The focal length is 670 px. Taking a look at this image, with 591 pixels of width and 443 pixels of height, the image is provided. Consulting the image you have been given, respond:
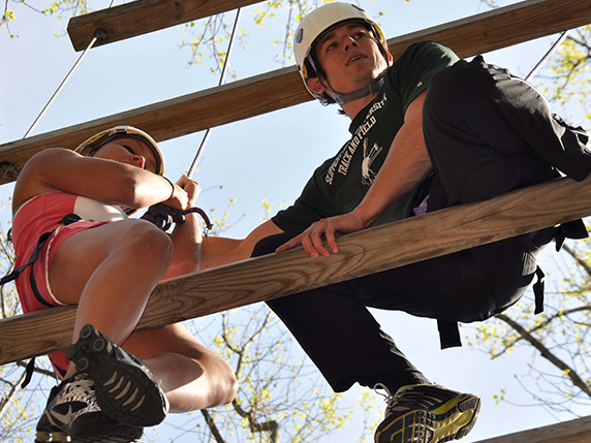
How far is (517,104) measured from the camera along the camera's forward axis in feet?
5.63

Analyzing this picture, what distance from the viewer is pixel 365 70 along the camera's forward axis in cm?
284

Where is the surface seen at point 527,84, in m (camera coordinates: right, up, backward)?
(0.62, 0.37, -1.81)

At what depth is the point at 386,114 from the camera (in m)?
2.40

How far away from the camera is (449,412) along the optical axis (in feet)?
6.17

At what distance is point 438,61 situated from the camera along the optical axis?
216 centimetres

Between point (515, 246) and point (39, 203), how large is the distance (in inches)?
60.1

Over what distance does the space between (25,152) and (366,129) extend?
82.4 inches

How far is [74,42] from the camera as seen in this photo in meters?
4.26

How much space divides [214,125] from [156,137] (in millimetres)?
341

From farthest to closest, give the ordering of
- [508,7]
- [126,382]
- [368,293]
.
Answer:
[508,7] → [368,293] → [126,382]

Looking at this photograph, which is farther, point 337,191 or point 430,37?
point 430,37

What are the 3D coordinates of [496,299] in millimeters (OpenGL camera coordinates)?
(616, -241, -2060)

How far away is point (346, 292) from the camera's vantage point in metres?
2.20

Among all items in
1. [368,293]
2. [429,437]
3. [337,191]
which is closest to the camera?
[429,437]

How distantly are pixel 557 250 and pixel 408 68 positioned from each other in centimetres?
77

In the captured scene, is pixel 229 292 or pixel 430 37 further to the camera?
pixel 430 37

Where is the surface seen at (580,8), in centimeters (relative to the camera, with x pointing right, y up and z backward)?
(147, 110, -349)

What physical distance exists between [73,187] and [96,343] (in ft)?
3.08

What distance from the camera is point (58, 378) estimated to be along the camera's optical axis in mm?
2501

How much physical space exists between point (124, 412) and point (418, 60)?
1.47 m

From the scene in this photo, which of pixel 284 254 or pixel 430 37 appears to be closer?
pixel 284 254

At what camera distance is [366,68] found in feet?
9.32
